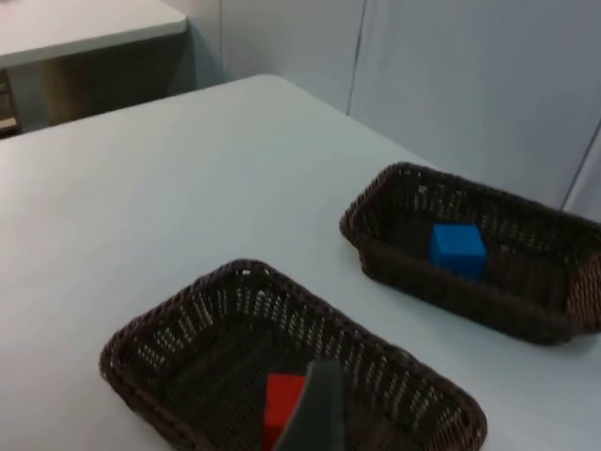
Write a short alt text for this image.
Colored blocks in woven baskets
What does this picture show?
Two dark brown woven baskets sit on a white table, one holding a red block and the other a blue block, with a blurry dark shape in the foreground.
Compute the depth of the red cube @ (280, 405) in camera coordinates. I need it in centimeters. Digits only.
45.8
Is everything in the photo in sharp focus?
No, the dark foreground shape is blurry
